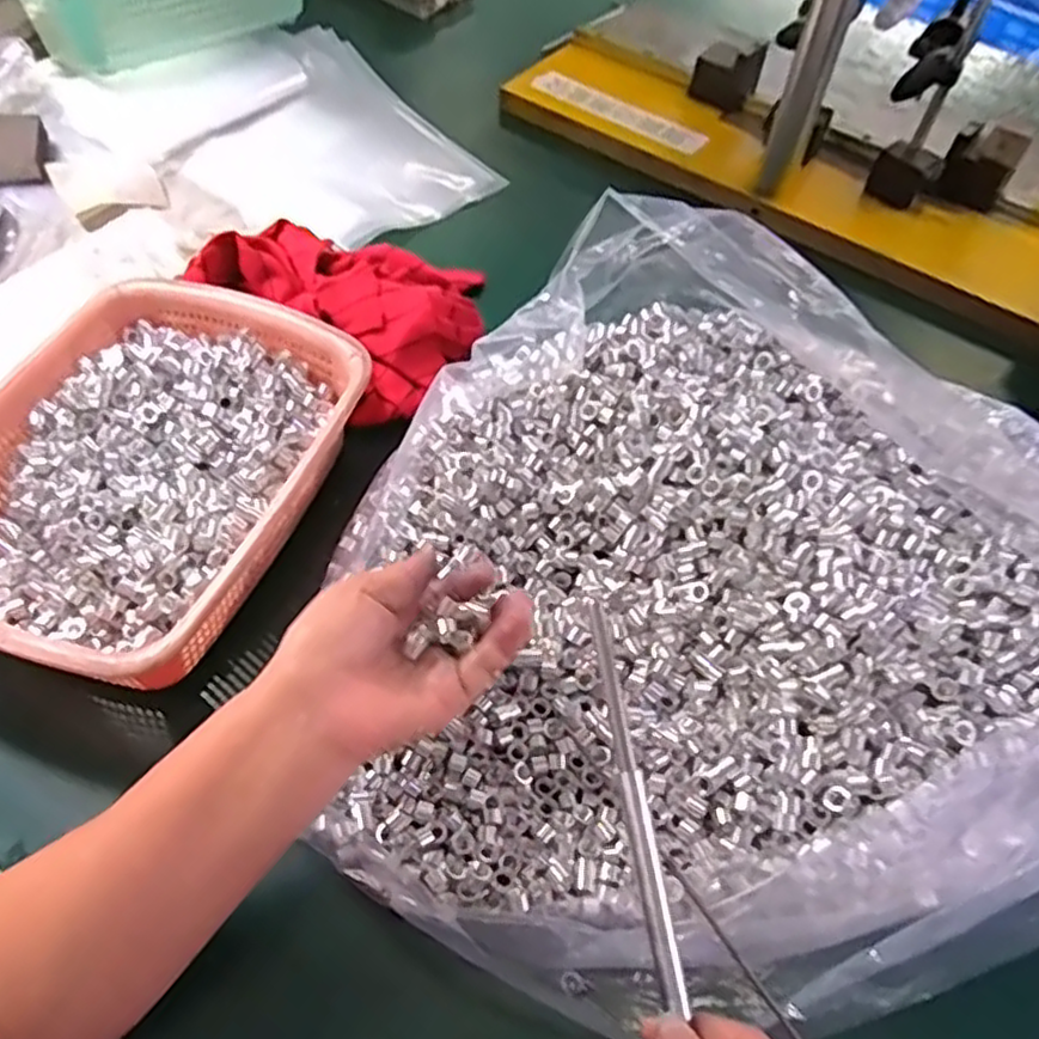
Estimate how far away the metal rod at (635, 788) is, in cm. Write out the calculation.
Edges: (593, 606), (677, 1019)
Actual span ≈ 18.6 cm
Apparent span = √((677 − 593)² + (1019 − 606)²) = 421 px
Focal length ≈ 790 px
Distance = focal length × actual span ÷ apparent span = 790 × 18.6 ÷ 421 = 34.9 cm
